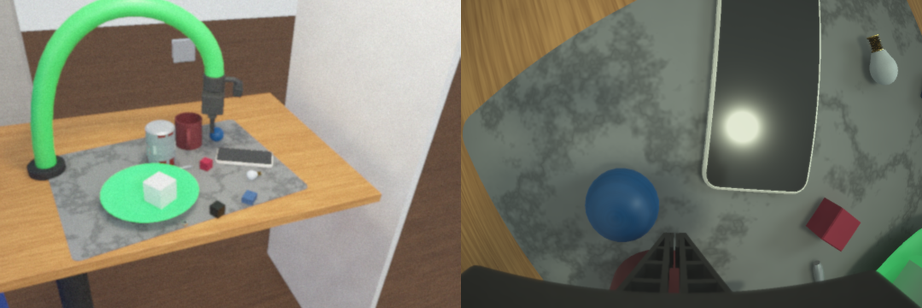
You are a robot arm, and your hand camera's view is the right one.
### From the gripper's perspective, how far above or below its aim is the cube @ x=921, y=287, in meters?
0.086 m down

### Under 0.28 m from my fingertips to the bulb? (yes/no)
yes

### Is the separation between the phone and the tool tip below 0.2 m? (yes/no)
yes

